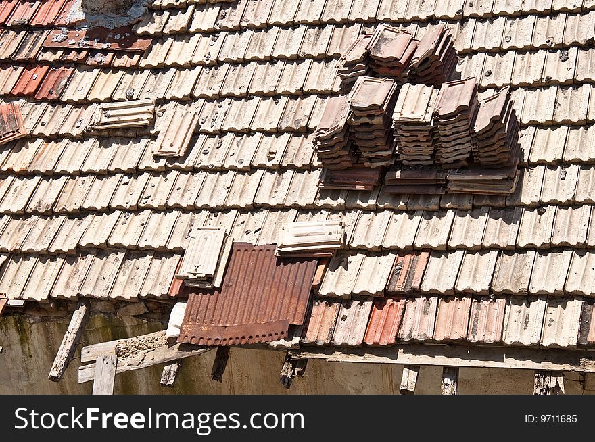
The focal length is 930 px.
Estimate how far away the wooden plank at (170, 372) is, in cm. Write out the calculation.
Endpoints: (177, 361), (168, 387)
Actual size ≈ 25.9 cm
Size in pixels = √((177 − 168)² + (387 − 361)²) = 28 px
Depth = focal length × actual size / size in pixels = 930 × 25.9 / 28 = 860.2 cm
